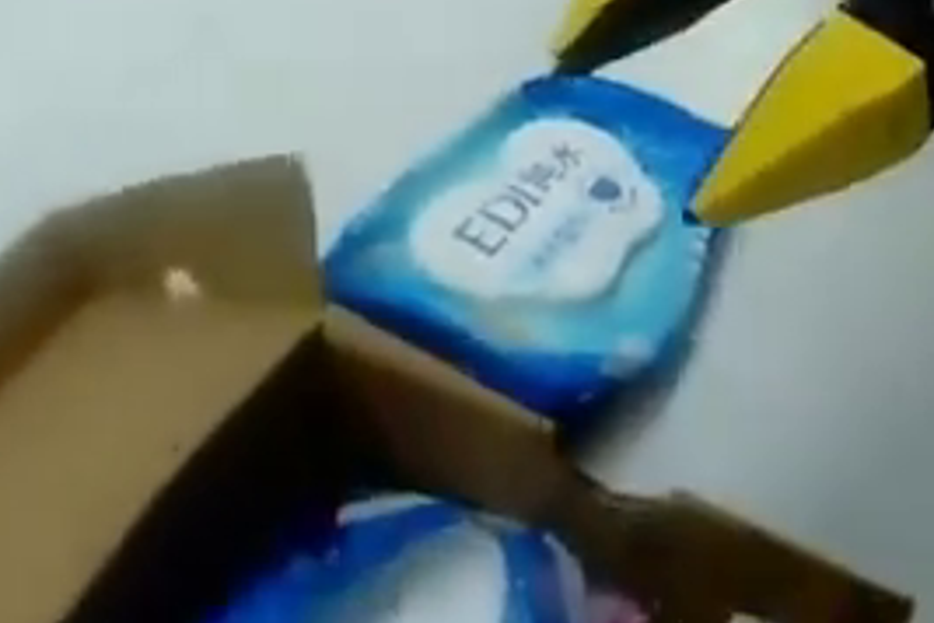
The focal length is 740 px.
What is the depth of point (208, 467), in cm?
14.8
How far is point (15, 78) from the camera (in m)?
0.364
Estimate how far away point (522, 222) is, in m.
0.270
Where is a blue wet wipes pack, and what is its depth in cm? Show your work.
Position in the image: (533, 253)
Endpoints: (426, 160), (697, 306)
Apparent size = √((697 - 426)² + (306 - 160)²) = 308 px
True size ≈ 11.9 cm
Depth = focal length × true size / apparent size = 740 × 11.9 / 308 = 28.6 cm
